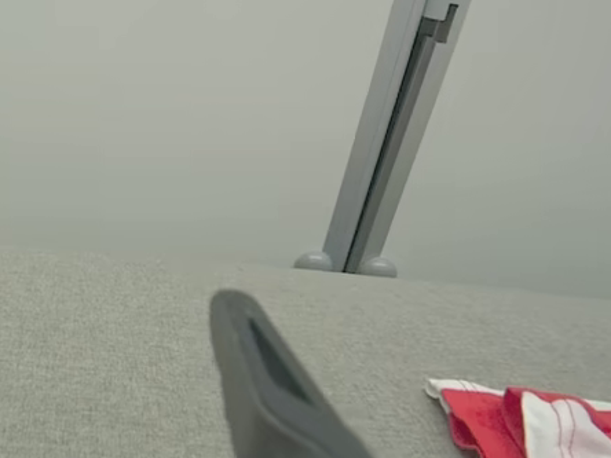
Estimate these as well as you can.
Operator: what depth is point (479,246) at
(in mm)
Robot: 825 mm
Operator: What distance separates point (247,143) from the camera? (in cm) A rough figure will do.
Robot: 71 cm
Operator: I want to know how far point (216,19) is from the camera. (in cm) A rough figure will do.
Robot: 65 cm
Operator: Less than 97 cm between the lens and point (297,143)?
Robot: yes
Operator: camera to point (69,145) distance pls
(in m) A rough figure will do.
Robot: 0.66 m
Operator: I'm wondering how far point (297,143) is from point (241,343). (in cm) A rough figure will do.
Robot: 64 cm
